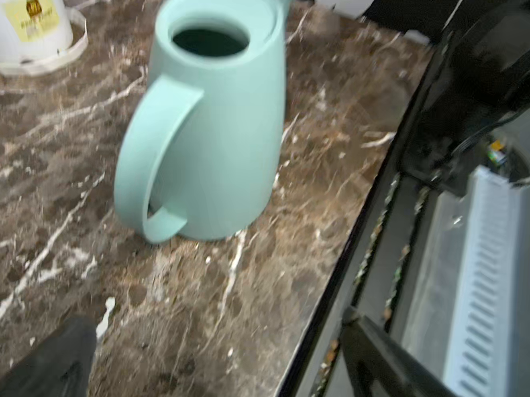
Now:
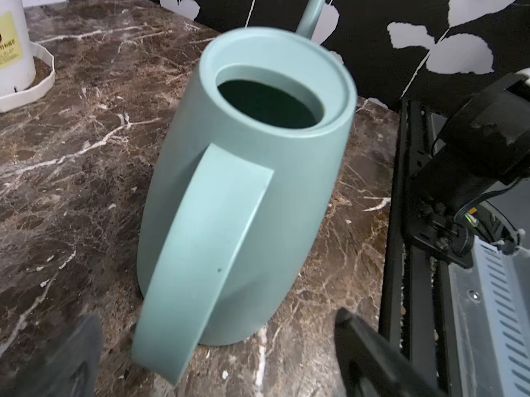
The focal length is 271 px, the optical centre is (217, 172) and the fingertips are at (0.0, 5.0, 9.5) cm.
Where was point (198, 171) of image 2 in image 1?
[150, 97]
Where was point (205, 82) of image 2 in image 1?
[159, 32]
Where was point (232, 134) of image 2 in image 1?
[174, 66]
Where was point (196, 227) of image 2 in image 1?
[141, 129]
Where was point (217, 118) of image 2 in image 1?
[163, 56]
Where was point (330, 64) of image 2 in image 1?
[267, 2]
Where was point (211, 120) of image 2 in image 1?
[161, 57]
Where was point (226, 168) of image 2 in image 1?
[169, 95]
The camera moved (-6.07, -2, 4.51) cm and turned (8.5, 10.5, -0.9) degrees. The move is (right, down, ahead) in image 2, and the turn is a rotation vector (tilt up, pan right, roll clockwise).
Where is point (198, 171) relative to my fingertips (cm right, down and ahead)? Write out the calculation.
Same point in image 1: (150, 97)
Lens distortion: small
Corrected for the turn = (150, 97) rotated by (-8.5, -10.5, 0.9) degrees = (98, 134)
Parallax in x = 98 - 198 = -100 px
Pixels from centre = 98 - 217 = -119 px
Depth = (focal length * move right - pixels from centre * move ahead) / parallax = (271 * (-6.07) - (-119) * 4.51) / (-100) = (-1644.97 - (-536.69)) / (-100) = -1108.28 / (-100) = 11.1 cm
Right of the camera = (x - centre x) * depth / focal length = (198 - 217) * 11.1 / 271 = -0.8 cm
Down from the camera = (y - centre y) * depth / focal length = (171 - 172) * 11.1 / 271 = 0.0 cm
Offset = (right, down, depth) - fingertips = (-0.8, 0.0, 11.1) - (0.0, 5.0, 9.5) = (-0.8, -5.0, 1.6) cm
Between the fingers? no
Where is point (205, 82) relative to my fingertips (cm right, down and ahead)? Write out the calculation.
Same point in image 1: (159, 32)
Lens distortion: small
Corrected for the turn = (159, 32) rotated by (-8.5, -10.5, 0.9) degrees = (112, 72)
Parallax in x = 112 - 205 = -93 px
Pixels from centre = 112 - 217 = -105 px
Depth = (focal length * move right - pixels from centre * move ahead) / parallax = (271 * (-6.07) - (-105) * 4.51) / (-93) = (-1644.97 - (-473.55)) / (-93) = -1171.42 / (-93) = 12.6 cm
Right of the camera: about -0.5 cm
Down from the camera: about -3.9 cm
Offset = (right, down, depth) - fingertips = (-0.5, -3.9, 12.6) - (0.0, 5.0, 9.5) = (-0.5, -8.9, 3.1) cm
Between the fingers? no
